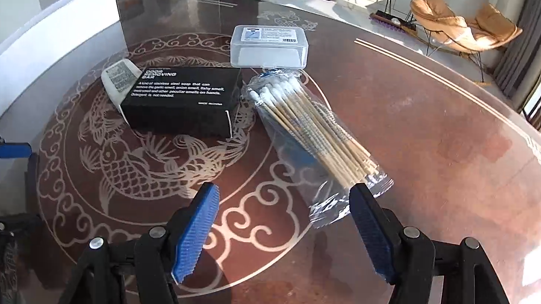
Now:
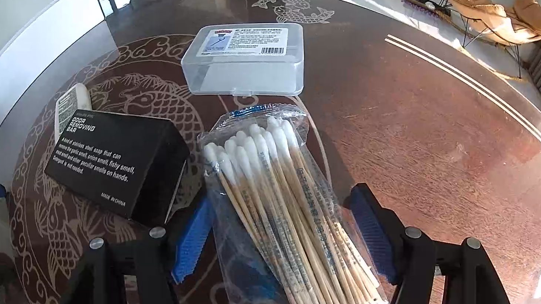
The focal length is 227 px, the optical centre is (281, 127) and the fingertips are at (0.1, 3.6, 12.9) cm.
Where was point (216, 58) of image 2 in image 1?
[254, 43]
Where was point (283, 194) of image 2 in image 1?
[303, 107]
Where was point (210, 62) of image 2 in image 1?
[251, 44]
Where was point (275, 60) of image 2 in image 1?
[291, 45]
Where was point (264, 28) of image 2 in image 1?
[279, 29]
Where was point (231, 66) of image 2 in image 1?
[263, 48]
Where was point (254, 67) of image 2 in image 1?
[278, 49]
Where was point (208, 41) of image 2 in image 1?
[245, 33]
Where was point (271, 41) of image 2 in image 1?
[286, 35]
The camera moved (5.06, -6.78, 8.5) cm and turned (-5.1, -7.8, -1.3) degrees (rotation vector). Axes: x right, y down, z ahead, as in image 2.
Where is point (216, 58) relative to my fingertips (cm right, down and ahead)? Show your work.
In image 1: (254, 43)
Lens distortion: small
Without the rotation = (254, 43) rotated by (5.1, 7.8, 1.3) degrees = (287, 20)
Disparity in x = 287 - 216 = 71 px
Pixels from centre = 287 - 281 = 6 px
Depth = (focal length * move right - pixels from centre * move ahead) / disparity = (227 * 5.06 - 6 * 8.5) / 71 = (1148.62 - 51) / 71 = 1097.62 / 71 = 15.5 cm
Right of the camera: about -4.8 cm
Down from the camera: about -5.0 cm
From the fingertips = (right, down, depth) - fingertips = (-4.8, -5.0, 15.5) - (0.1, 3.6, 12.9) = (-4.9, -8.6, 2.6) cm
Is that point where the fingertips would close? no
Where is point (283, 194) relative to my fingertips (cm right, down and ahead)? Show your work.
In image 1: (303, 107)
Lens distortion: small
Without the rotation = (303, 107) rotated by (5.1, 7.8, 1.3) degrees = (336, 87)
Disparity in y = 87 - 194 = -107 px
Pixels from centre = 87 - 127 = -40 px
Depth = (focal length * move down - pixels from centre * move ahead) / disparity = (227 * (-6.78) - (-40) * 8.5) / (-107) = (-1539.06 - (-340)) / (-107) = -1199.06 / (-107) = 11.2 cm
Right of the camera = (x - centre x) * depth / focal length = (283 - 281) * 11.2 / 227 = 0.1 cm
Down from the camera = (y - centre y) * depth / focal length = (194 - 127) * 11.2 / 227 = 3.3 cm
From the fingertips = (right, down, depth) - fingertips = (0.1, 3.3, 11.2) - (0.1, 3.6, 12.9) = (0.0, -0.3, -1.7) cm
Is that point where the fingertips would close? yes
